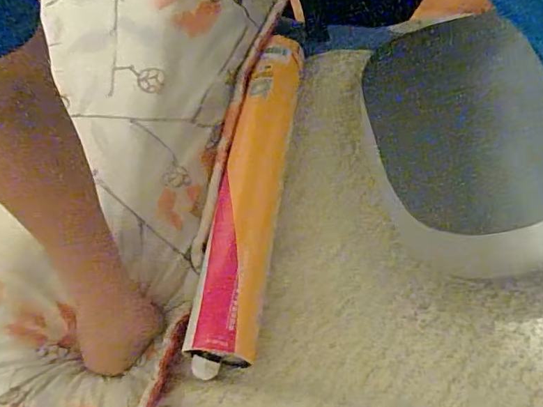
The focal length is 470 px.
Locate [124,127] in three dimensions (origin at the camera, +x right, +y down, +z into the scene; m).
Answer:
(-0.157, -0.081, 0.507)

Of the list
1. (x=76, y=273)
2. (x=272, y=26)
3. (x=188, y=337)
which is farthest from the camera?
(x=272, y=26)

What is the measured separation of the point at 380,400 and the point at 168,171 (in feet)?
1.016

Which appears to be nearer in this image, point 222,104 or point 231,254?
point 231,254

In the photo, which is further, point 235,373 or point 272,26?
point 272,26

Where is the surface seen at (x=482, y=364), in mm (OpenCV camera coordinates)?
(194, 148, 434)

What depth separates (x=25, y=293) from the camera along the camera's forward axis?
457 millimetres

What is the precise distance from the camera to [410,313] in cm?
47.4

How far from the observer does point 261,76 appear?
582 mm

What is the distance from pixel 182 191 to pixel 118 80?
144 mm

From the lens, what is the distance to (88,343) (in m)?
0.466

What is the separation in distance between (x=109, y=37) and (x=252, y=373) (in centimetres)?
40.3

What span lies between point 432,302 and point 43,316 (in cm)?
38.3

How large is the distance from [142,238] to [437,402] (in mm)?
322

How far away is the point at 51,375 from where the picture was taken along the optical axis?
44.9cm

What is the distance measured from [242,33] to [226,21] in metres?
0.024

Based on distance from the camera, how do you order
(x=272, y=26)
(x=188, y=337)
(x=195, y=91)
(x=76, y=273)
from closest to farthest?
1. (x=188, y=337)
2. (x=76, y=273)
3. (x=195, y=91)
4. (x=272, y=26)

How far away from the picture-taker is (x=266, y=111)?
22.71 inches

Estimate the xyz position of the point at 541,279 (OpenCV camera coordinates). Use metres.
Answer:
(0.267, 0.075, 0.467)

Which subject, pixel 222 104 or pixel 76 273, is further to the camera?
pixel 222 104

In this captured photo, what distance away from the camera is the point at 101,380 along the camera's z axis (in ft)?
1.478

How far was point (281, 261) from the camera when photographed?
1.640 ft

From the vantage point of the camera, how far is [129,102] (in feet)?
1.708
